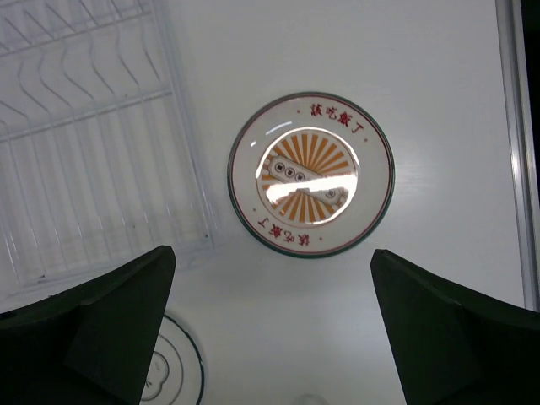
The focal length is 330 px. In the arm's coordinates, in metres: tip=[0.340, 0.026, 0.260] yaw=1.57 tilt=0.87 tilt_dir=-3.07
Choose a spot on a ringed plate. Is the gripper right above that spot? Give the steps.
Ringed plate: pixel (173, 371)
Going straight down, the gripper lands at: (290, 226)
Offset right in the image ≈ -0.158 m
Offset up in the image ≈ -0.192 m
Image right, in the arm's axes = (cos(yaw), sin(yaw)) = (cos(1.57), sin(1.57)) = (0.001, 1.000)
Image up, in the arm's axes = (-sin(yaw), cos(yaw)) = (-1.000, 0.001)
Move = offset right * image right + offset up * image up = -0.158 * (0.001, 1.000) + (-0.192) * (-1.000, 0.001) = (0.192, -0.158) m
New position = tip + move = (0.340, 0.026) + (0.192, -0.158) = (0.532, -0.132) m
Length of the move = sqrt(0.192^2 + (-0.158)^2) = 0.249 m
Lined up (within 0.02 m)? 0.249 >= 0.02, so no
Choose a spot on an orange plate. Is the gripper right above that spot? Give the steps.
Orange plate: pixel (310, 175)
Going straight down, the gripper lands at: (290, 226)
Offset right in the image ≈ 0.026 m
Offset up in the image ≈ 0.064 m
Image right, in the arm's axes = (cos(yaw), sin(yaw)) = (cos(1.57), sin(1.57)) = (0.001, 1.000)
Image up, in the arm's axes = (-sin(yaw), cos(yaw)) = (-1.000, 0.001)
Move = offset right * image right + offset up * image up = 0.026 * (0.001, 1.000) + 0.064 * (-1.000, 0.001) = (-0.064, 0.026) m
New position = tip + move = (0.340, 0.026) + (-0.064, 0.026) = (0.276, 0.052) m
Length of the move = sqrt((-0.064)^2 + 0.026^2) = 0.069 m
Lined up (within 0.02 m)? 0.069 >= 0.02, so no
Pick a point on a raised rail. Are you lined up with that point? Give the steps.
Raised rail: pixel (514, 151)
Going straight down, the gripper lands at: (290, 226)
Offset right in the image ≈ 0.277 m
Offset up in the image ≈ 0.089 m
Image right, in the arm's axes = (cos(yaw), sin(yaw)) = (cos(1.57), sin(1.57)) = (0.001, 1.000)
Image up, in the arm's axes = (-sin(yaw), cos(yaw)) = (-1.000, 0.001)
Move = offset right * image right + offset up * image up = 0.277 * (0.001, 1.000) + 0.089 * (-1.000, 0.001) = (-0.089, 0.277) m
New position = tip + move = (0.340, 0.026) + (-0.089, 0.277) = (0.251, 0.303) m
Length of the move = sqrt((-0.089)^2 + 0.277^2) = 0.291 m
Lined up (within 0.02 m)? 0.291 >= 0.02, so no
